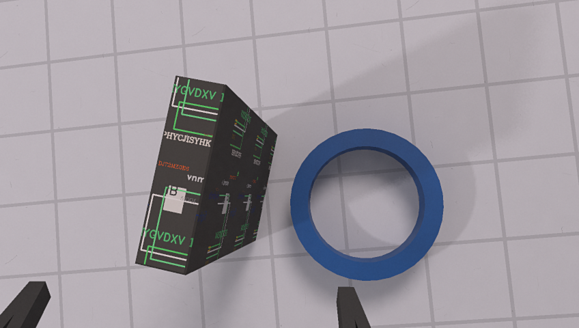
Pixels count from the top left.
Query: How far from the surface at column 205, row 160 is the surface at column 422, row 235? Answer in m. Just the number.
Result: 0.178
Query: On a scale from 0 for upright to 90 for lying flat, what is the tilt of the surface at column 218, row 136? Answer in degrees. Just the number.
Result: 1
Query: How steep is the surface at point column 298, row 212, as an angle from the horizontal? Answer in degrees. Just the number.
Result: 0
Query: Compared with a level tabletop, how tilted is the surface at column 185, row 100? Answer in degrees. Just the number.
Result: 0
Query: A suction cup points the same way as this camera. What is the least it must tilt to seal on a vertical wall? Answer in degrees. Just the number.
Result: 83
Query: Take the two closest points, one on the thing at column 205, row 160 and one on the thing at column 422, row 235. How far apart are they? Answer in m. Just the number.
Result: 0.020
